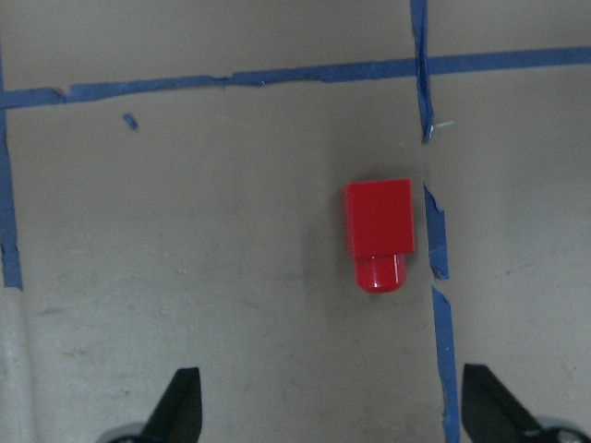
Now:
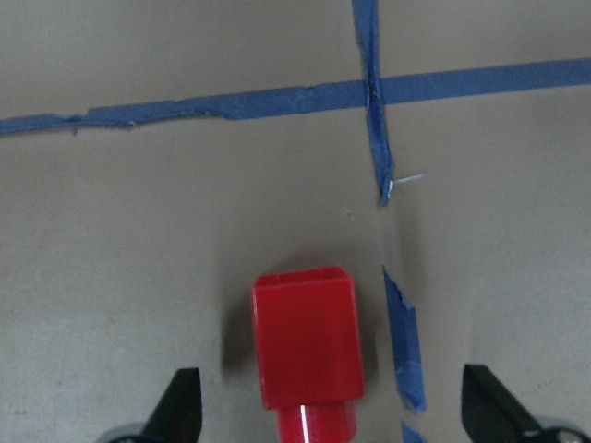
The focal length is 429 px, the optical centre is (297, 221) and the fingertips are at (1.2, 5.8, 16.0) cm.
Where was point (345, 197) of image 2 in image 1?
[401, 135]
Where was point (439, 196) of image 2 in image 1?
[463, 136]
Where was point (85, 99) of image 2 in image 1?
[230, 66]
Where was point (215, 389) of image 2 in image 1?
[318, 249]
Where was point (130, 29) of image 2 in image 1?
[261, 21]
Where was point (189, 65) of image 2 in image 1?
[300, 45]
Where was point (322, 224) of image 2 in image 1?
[385, 153]
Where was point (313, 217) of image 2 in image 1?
[379, 148]
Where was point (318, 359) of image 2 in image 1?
[386, 228]
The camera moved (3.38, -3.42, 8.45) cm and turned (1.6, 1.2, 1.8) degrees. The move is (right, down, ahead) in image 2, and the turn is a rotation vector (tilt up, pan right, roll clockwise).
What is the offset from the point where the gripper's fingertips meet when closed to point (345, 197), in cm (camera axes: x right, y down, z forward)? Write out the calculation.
Match in image 1: (401, 135)
Lens distortion: small
Without the rotation = (401, 135) rotated by (-1.6, -1.2, -1.8) degrees = (388, 145)
Disparity in y = 145 - 197 = -52 px
Pixels from centre = 145 - 221 = -76 px
Depth = (focal length * move down - pixels from centre * move ahead) / disparity = (429 * (-3.42) - (-76) * 8.45) / (-52) = (-1467.18 - (-642.2)) / (-52) = -824.98 / (-52) = 15.9 cm
Right of the camera = (x - centre x) * depth / focal length = (345 - 297) * 15.9 / 429 = 1.8 cm
Down from the camera = (y - centre y) * depth / focal length = (197 - 221) * 15.9 / 429 = -0.9 cm
From the fingertips = (right, down, depth) - fingertips = (1.8, -0.9, 15.9) - (1.2, 5.8, 16.0) = (0.6, -6.7, -0.1) cm
Is that point where the fingertips would close? no
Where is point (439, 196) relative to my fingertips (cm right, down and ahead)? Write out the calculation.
Match in image 1: (463, 136)
Lens distortion: small
Without the rotation = (463, 136) rotated by (-1.6, -1.2, -1.8) degrees = (449, 144)
Disparity in y = 144 - 196 = -52 px
Pixels from centre = 144 - 221 = -77 px
Depth = (focal length * move down - pixels from centre * move ahead) / disparity = (429 * (-3.42) - (-77) * 8.45) / (-52) = (-1467.18 - (-650.65)) / (-52) = -816.53 / (-52) = 15.7 cm
Right of the camera = (x - centre x) * depth / focal length = (439 - 297) * 15.7 / 429 = 5.2 cm
Down from the camera = (y - centre y) * depth / focal length = (196 - 221) * 15.7 / 429 = -0.9 cm
From the fingertips = (right, down, depth) - fingertips = (5.2, -0.9, 15.7) - (1.2, 5.8, 16.0) = (4.0, -6.7, -0.3) cm
Is that point where the fingertips would close? no
